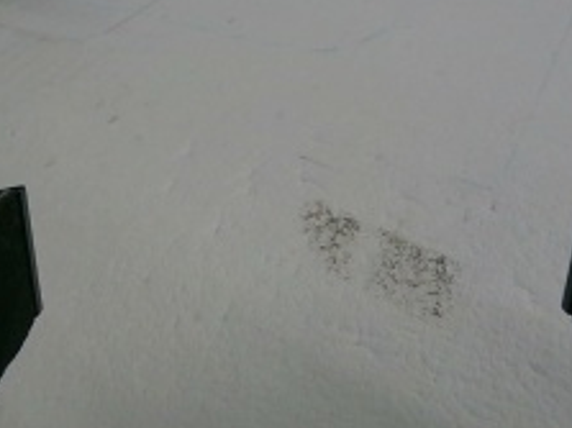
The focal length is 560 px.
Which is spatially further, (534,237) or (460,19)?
(460,19)

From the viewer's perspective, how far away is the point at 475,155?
0.644 ft

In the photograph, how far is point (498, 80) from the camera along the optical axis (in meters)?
0.22

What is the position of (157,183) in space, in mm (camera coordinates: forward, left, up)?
(199, 47, 11)

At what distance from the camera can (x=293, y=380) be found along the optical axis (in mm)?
145

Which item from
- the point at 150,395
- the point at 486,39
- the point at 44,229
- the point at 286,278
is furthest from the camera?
the point at 486,39

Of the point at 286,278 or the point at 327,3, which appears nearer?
the point at 286,278

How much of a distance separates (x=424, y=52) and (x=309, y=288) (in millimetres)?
131

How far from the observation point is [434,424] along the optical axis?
0.14m

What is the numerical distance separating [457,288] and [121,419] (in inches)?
3.81

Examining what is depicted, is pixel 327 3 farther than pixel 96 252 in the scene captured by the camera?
Yes

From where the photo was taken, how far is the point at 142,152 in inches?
8.31

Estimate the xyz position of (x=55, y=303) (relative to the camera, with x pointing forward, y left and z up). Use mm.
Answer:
(166, 71, -27)

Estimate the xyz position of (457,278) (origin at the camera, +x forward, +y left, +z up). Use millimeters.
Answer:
(163, -48, -18)

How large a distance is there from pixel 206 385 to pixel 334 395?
0.03 meters

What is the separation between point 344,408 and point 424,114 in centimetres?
11.9

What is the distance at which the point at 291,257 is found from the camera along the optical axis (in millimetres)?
172

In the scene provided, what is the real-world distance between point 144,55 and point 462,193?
0.529 ft

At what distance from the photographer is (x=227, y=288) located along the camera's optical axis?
16.6cm

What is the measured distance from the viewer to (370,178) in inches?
7.58

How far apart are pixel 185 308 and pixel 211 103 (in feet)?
0.33

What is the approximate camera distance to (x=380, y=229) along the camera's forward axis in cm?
17.7

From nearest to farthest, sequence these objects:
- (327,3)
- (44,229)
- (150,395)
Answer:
(150,395) < (44,229) < (327,3)
